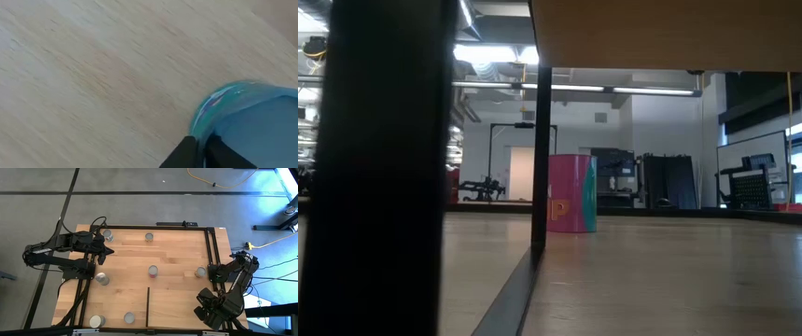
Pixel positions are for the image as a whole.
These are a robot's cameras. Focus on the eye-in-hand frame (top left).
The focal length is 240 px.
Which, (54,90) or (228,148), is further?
(54,90)

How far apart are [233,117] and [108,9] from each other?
7.9 cm

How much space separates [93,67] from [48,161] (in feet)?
0.185

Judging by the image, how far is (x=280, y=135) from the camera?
0.114 meters

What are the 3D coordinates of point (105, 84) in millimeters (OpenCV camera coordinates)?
(-21, 0, 126)

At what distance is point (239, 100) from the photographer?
0.342 feet

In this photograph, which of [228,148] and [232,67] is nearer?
[228,148]

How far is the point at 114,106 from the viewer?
0.419ft

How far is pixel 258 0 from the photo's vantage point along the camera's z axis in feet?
0.841

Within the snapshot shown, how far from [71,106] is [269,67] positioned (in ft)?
0.343

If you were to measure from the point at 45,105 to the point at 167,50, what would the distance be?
6.7cm

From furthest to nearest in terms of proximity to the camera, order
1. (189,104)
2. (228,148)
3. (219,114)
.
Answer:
(189,104)
(219,114)
(228,148)

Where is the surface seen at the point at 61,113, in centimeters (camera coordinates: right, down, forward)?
(-4.4, 1.5, 12.9)

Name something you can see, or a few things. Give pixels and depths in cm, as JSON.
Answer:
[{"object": "blue-topped can", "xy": [269, 141], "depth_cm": 11.5}]

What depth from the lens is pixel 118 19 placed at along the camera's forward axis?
12.1 cm

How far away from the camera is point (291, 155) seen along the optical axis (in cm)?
11.6

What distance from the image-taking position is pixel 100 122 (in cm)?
12.9

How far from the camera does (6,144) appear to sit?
0.437 feet
